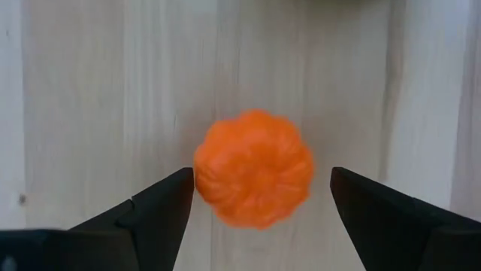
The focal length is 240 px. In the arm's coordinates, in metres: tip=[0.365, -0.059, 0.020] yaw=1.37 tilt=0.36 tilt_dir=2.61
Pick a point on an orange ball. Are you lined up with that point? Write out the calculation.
Orange ball: pixel (254, 177)
Where the gripper would land: (264, 180)
Offset right in the image ≈ -0.007 m
Offset up in the image ≈ 0.004 m
Image right, in the arm's axes = (cos(yaw), sin(yaw)) = (cos(1.37), sin(1.37)) = (0.199, 0.980)
Image up, in the arm's axes = (-sin(yaw), cos(yaw)) = (-0.980, 0.199)
Move = offset right × image right + offset up × image up = -0.007 × (0.199, 0.980) + 0.004 × (-0.980, 0.199) = (-0.005, -0.006) m
New position = tip + move = (0.365, -0.059) + (-0.005, -0.006) = (0.360, -0.065) m
Distance to move = √((-0.005)² + (-0.006)²) = 0.008 m
Lined up (within 0.02 m)? 0.008 < 0.02, so yes
